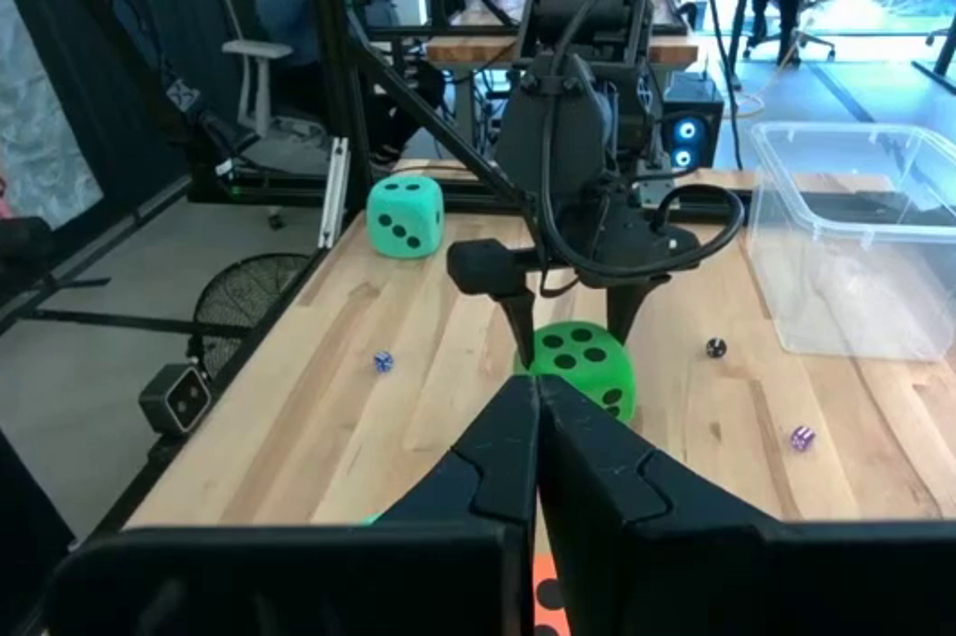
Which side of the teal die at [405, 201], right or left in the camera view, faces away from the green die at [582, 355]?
left
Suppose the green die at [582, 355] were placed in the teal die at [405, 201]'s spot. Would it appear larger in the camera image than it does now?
no
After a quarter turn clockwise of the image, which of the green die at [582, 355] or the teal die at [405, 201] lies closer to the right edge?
the teal die
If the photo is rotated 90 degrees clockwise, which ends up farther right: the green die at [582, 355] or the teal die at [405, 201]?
the teal die
